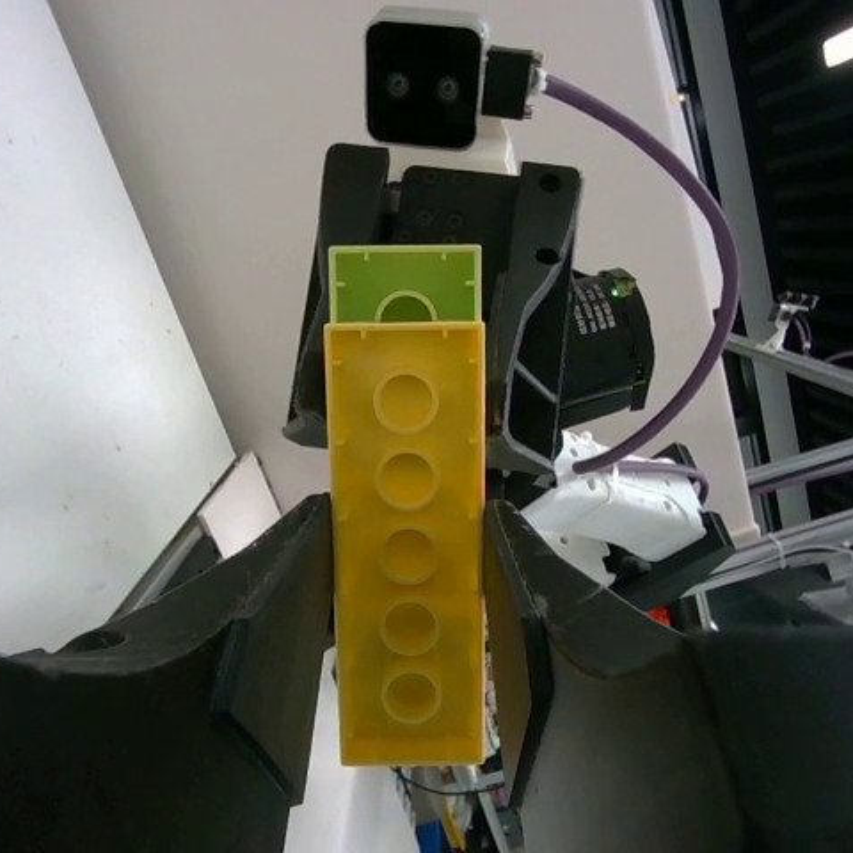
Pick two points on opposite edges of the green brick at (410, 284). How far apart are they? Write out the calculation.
Actual span ≈ 3.0 cm
Opposite edges: (333, 284), (480, 284)
Span in pixels = 480 − 333 = 147 px
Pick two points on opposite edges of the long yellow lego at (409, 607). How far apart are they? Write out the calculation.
Actual span ≈ 8.9 cm
Opposite edges: (404, 324), (412, 765)
Span in pixels = √((412 − 404)² + (765 − 324)²) = 441 px
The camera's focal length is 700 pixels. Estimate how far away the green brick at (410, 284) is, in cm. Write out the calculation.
Depth = focal length × actual span / span in pixels = 700 × 3.0 / 147 = 14.3 cm
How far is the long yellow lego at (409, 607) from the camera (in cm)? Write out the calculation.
Depth = focal length × actual span / span in pixels = 700 × 8.9 / 441 = 14.1 cm
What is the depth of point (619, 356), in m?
0.308
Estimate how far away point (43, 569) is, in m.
0.382
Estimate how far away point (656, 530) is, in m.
0.478
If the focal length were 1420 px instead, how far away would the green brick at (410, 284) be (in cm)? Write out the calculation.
Depth = focal length × actual span / span in pixels = 1420 × 3.0 / 147 = 29.0 cm
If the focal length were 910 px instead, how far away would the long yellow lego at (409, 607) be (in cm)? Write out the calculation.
Depth = focal length × actual span / span in pixels = 910 × 8.9 / 441 = 18.4 cm
